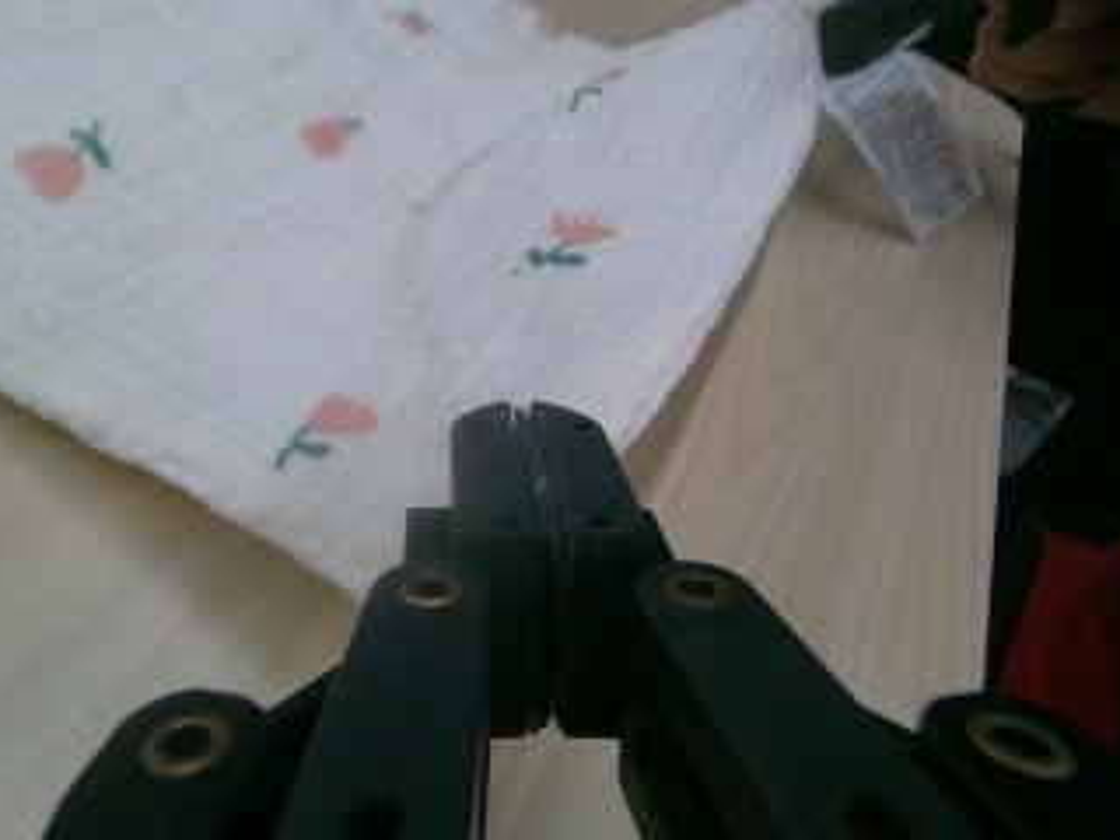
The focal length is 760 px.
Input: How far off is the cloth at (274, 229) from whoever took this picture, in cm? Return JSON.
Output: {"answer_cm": 19.6}
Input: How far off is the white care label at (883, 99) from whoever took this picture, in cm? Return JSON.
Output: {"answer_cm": 26.5}
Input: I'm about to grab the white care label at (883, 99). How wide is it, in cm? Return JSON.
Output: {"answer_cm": 3.0}
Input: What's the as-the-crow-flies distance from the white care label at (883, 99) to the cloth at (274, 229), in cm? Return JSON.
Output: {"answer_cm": 21.9}
